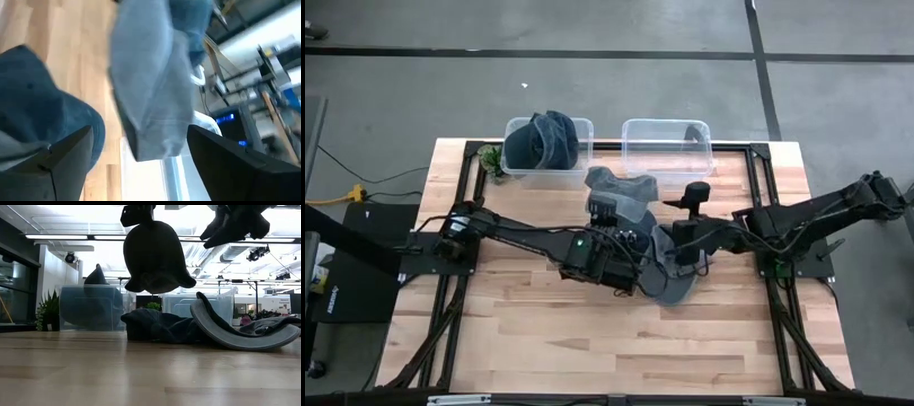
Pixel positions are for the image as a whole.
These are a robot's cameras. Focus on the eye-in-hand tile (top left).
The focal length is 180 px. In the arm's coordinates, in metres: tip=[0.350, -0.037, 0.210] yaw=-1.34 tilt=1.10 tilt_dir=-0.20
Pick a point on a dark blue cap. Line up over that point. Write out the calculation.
Dark blue cap: pixel (18, 111)
Where the gripper would land: (35, 180)
Error right in the image ≈ -0.053 m
Error up in the image ≈ 0.071 m
Image right, in the arm's axes = (cos(yaw), sin(yaw)) = (cos(-1.34), sin(-1.34)) = (0.229, -0.973)
Image up, in the arm's axes = (-sin(yaw), cos(yaw)) = (0.973, 0.229)
Move = error right × image right + error up × image up = -0.053 × (0.229, -0.973) + 0.071 × (0.973, 0.229) = (0.057, 0.068) m
Goal = tip + move = (0.350, -0.037) + (0.057, 0.068) = (0.407, 0.031) m
Length of the move = √(0.057² + 0.068²) = 0.089 m
Lined up before moving (within 0.02 m)? 0.089 ≥ 0.02, so no
